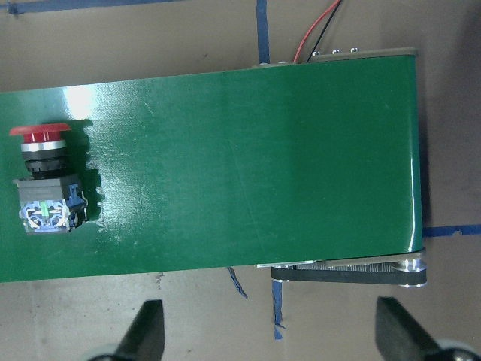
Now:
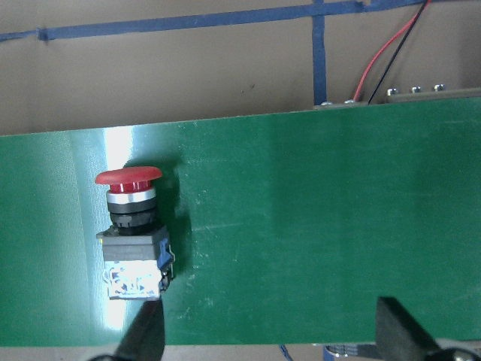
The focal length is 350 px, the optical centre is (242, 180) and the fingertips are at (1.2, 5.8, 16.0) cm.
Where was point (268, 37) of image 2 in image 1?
[218, 12]
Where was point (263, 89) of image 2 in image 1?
[215, 58]
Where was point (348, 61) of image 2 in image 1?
[287, 33]
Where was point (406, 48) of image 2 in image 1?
[336, 21]
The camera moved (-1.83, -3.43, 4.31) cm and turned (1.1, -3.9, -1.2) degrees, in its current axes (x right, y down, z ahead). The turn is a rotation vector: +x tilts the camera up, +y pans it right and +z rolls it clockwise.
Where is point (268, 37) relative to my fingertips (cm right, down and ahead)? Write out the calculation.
Same point in image 1: (218, 12)
Lens distortion: small
With the camera's turn undone = (218, 12) rotated by (-1.1, 3.9, 1.2) degrees = (245, 20)
Shift in x = 245 - 268 = -23 px
Pixels from centre = 245 - 242 = 3 px
Depth = (focal length * move right - pixels from centre * move ahead) / shift = (350 * (-1.83) - 3 * 4.31) / (-23) = (-640.5 - 12.93) / (-23) = -653.43 / (-23) = 28.4 cm
Right of the camera = (x - centre x) * depth / focal length = (268 - 242) * 28.4 / 350 = 2.1 cm
Down from the camera = (y - centre y) * depth / focal length = (37 - 180) * 28.4 / 350 = -11.6 cm
From the fingertips = (right, down, depth) - fingertips = (2.1, -11.6, 28.4) - (1.2, 5.8, 16.0) = (0.9, -17.4, 12.4) cm
Would the fingertips close on that exact spot? no
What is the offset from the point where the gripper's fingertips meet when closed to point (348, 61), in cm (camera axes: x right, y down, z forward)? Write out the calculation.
Same point in image 1: (287, 33)
Lens distortion: small
With the camera's turn undone = (287, 33) rotated by (-1.1, 3.9, 1.2) degrees = (314, 40)
Shift in x = 314 - 348 = -34 px
Pixels from centre = 314 - 242 = 72 px
Depth = (focal length * move right - pixels from centre * move ahead) / shift = (350 * (-1.83) - 72 * 4.31) / (-34) = (-640.5 - 310.32) / (-34) = -950.82 / (-34) = 28.0 cm
Right of the camera = (x - centre x) * depth / focal length = (348 - 242) * 28.0 / 350 = 8.5 cm
Down from the camera = (y - centre y) * depth / focal length = (61 - 180) * 28.0 / 350 = -9.5 cm
From the fingertips = (right, down, depth) - fingertips = (8.5, -9.5, 28.0) - (1.2, 5.8, 16.0) = (7.3, -15.3, 12.0) cm
Would the fingertips close on that exact spot? no
